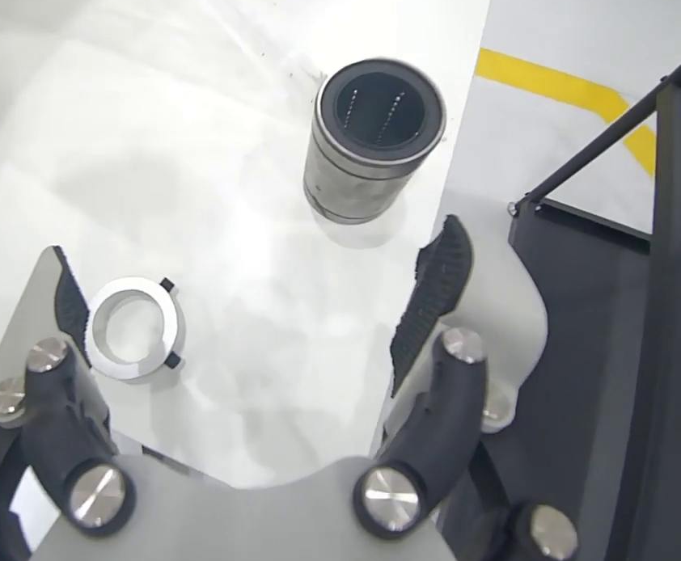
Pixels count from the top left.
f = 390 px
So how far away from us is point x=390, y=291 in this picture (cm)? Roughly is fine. 21
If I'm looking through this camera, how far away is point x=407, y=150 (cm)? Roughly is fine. 15
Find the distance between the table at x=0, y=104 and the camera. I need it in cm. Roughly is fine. 20
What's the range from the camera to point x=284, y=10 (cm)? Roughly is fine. 24
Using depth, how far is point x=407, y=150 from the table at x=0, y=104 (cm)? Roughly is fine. 25
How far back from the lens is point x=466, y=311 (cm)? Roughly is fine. 9
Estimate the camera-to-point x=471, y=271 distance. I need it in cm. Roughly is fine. 9
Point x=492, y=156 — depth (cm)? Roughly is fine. 96
